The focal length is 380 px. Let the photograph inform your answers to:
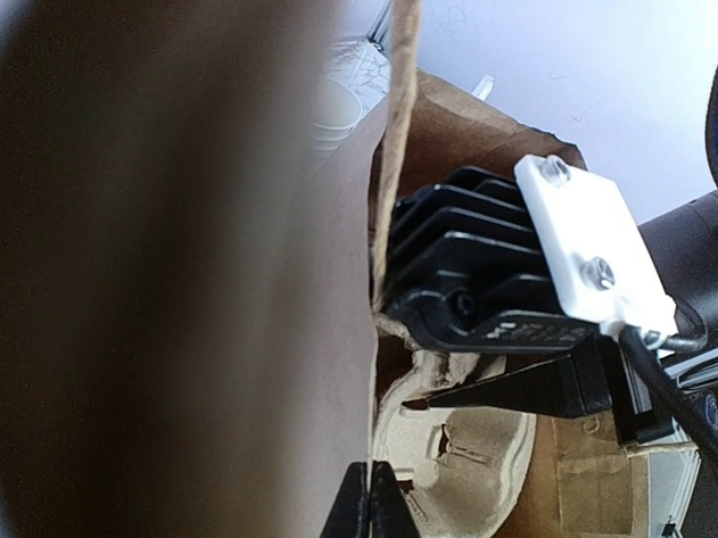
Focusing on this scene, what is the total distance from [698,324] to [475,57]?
72.9 centimetres

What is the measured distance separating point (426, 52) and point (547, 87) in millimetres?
283

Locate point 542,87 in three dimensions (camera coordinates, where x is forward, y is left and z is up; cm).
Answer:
(59.2, -33.1, 33.3)

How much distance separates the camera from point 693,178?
1.484 ft

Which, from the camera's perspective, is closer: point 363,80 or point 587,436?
point 587,436

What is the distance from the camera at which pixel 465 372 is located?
0.150m

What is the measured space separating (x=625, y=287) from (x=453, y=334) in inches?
1.63

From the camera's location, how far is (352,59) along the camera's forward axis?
680 mm

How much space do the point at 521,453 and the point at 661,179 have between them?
59.7 cm

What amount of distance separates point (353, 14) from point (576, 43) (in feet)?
1.401

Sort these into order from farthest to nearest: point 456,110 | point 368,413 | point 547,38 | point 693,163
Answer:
1. point 547,38
2. point 693,163
3. point 456,110
4. point 368,413

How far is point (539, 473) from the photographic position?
6.79 inches

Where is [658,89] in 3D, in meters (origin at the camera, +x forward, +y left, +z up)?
(0.437, -0.474, 0.290)

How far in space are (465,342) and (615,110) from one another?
670mm

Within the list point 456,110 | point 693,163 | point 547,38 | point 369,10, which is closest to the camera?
point 456,110

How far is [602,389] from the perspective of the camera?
3.99 inches

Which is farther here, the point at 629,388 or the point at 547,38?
the point at 547,38

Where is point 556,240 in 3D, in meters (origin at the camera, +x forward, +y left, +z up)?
(0.063, -0.036, 0.005)

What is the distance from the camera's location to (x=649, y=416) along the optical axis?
0.305ft

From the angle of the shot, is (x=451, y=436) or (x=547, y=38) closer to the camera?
(x=451, y=436)

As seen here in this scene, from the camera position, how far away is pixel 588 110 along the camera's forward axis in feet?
1.800

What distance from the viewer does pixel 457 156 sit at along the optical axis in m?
0.157

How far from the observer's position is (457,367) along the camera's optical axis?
14.9cm
